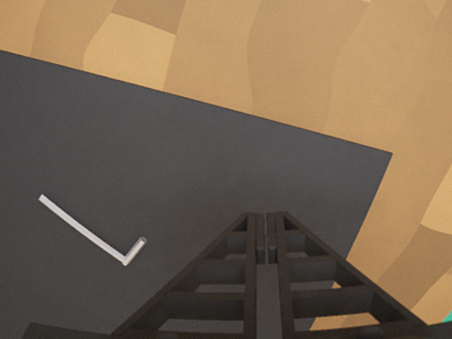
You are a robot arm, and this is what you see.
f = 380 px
how much to nudge the hand left or right for the hex key at x=92, y=235
Round it.

9 cm left.

Which way is the spot at x=365, y=115 from the gripper, left or right?

Right.

Distance the end effector must still advance to draw level with the hex key at x=92, y=235? Round it.

Approximately 6 cm.

Looking at the gripper, is the spot at x=176, y=26 off to its left or its right?

Left.

